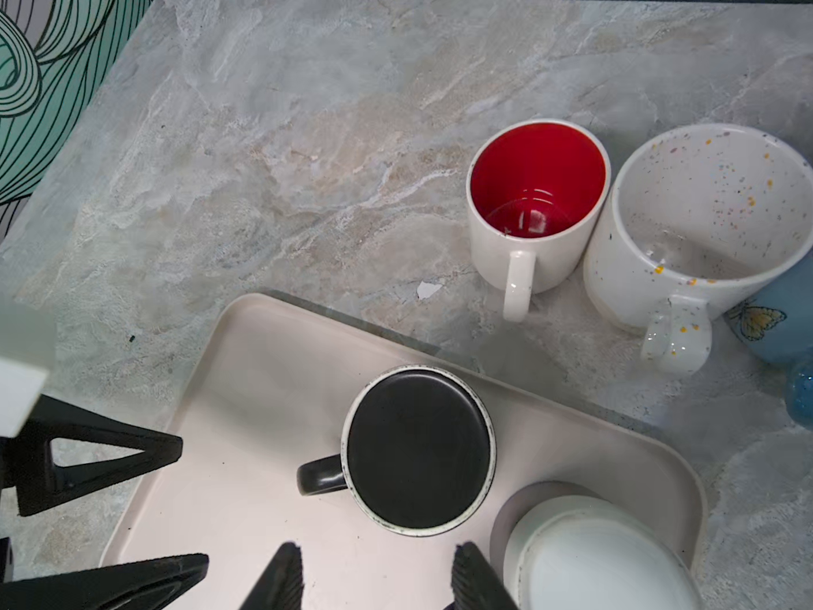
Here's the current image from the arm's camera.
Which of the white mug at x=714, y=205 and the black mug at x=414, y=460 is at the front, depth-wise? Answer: the black mug
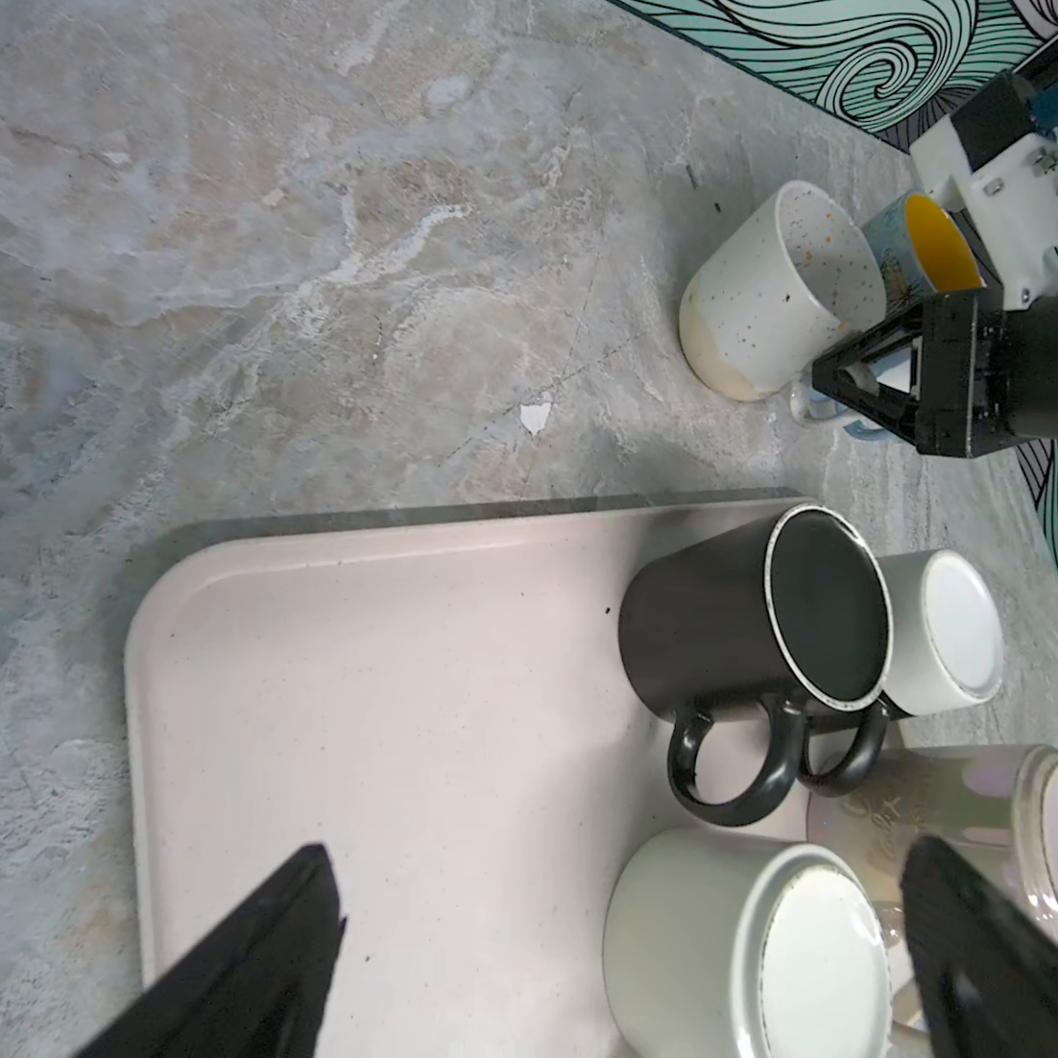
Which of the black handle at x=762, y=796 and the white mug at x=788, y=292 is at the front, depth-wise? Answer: the black handle
